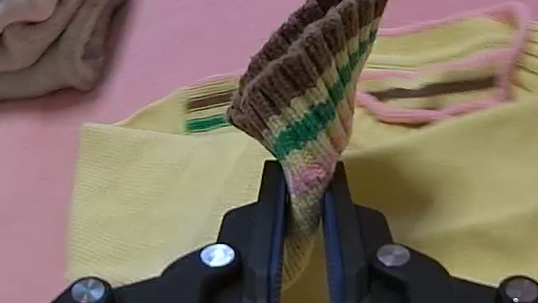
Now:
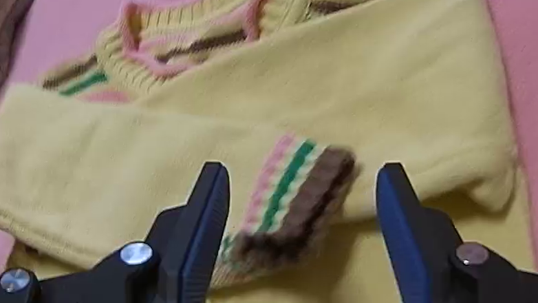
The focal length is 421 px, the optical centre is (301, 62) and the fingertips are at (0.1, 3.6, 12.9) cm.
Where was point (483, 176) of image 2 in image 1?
out of view
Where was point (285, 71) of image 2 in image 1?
out of view
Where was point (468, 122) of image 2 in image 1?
out of view
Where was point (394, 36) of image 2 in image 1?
out of view
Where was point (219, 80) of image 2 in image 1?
[479, 139]
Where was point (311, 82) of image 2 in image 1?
out of view
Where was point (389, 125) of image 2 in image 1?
out of view
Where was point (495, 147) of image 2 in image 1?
out of view
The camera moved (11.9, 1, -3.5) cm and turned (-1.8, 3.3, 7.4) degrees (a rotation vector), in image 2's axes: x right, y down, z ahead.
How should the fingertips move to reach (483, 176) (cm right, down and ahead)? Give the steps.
Match in image 1: out of view, so can't triangulate
Depth by eye: about 14.2 cm
Right of the camera: about 6.8 cm
Down from the camera: about 4.2 cm
Offset = (right, down, depth) - fingertips = (6.8, 4.2, 14.2) - (0.1, 3.6, 12.9) = (6.7, 0.6, 1.3) cm
If I closed now, would that point be between the fingertips? no
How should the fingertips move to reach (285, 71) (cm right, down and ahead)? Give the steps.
Match in image 1: out of view, so can't triangulate
Depth by eye: about 21.1 cm
Right of the camera = (x - centre x) * depth / focal length = (285 - 301) * 21.1 / 421 = -0.8 cm
Down from the camera = (y - centre y) * depth / focal length = (71 - 62) * 21.1 / 421 = 0.5 cm
Offset = (right, down, depth) - fingertips = (-0.8, 0.5, 21.1) - (0.1, 3.6, 12.9) = (-0.9, -3.1, 8.2) cm
If I closed now, would that point be between the fingertips? no
